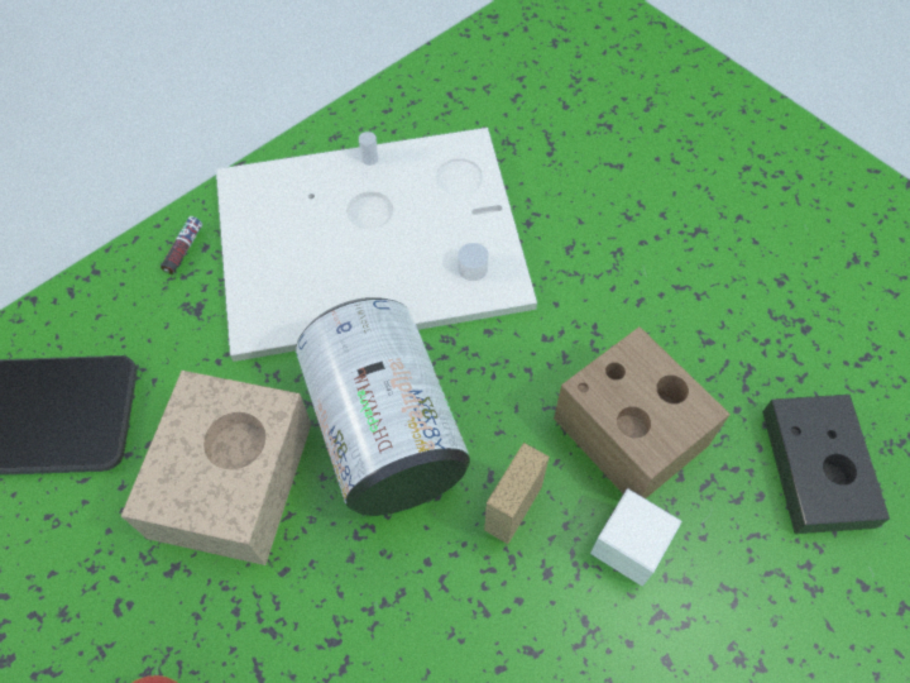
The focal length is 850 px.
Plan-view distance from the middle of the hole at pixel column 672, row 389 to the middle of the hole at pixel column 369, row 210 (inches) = 9.7 inches
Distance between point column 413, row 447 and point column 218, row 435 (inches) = 5.1 inches
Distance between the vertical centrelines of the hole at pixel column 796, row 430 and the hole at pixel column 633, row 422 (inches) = 4.1 inches
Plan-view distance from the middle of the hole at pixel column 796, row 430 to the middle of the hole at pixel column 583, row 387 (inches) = 5.2 inches
